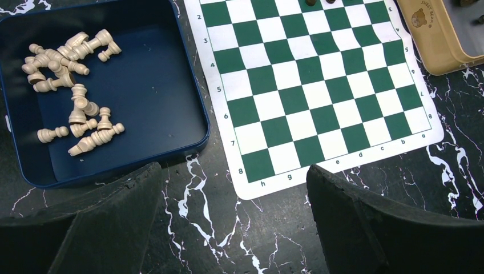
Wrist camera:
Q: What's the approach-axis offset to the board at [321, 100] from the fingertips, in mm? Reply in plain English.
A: The approach-axis offset between the TCP and the board at [321, 100] is 186mm.
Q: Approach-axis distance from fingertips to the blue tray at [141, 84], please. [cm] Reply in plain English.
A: The forward offset of the blue tray at [141, 84] from the gripper's fingertips along the gripper's pointing direction is 17.5cm.
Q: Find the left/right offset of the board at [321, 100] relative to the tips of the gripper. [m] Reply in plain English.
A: I need to move sideways to line up with the board at [321, 100], and the move is 0.122m to the right.
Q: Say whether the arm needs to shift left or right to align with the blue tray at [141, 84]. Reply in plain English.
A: Relative to my fingers, the blue tray at [141, 84] is on my left.
